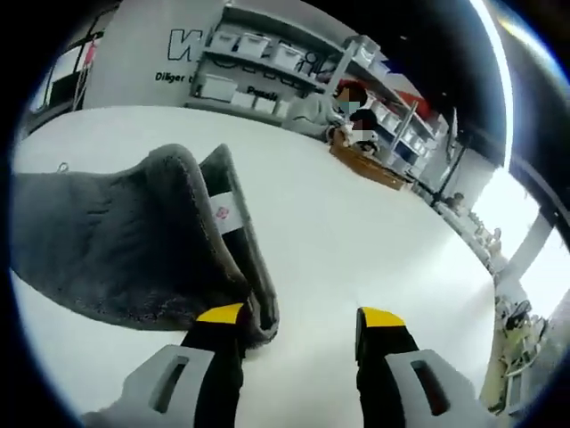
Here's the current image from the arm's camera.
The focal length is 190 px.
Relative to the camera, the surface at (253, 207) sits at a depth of 24.6 cm.
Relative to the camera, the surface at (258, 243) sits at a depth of 19.7 cm.
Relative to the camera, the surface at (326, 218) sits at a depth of 30.0 cm.
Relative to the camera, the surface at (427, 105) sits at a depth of 297.7 cm.
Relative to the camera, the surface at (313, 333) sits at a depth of 13.6 cm.
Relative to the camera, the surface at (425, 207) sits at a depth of 95.6 cm.
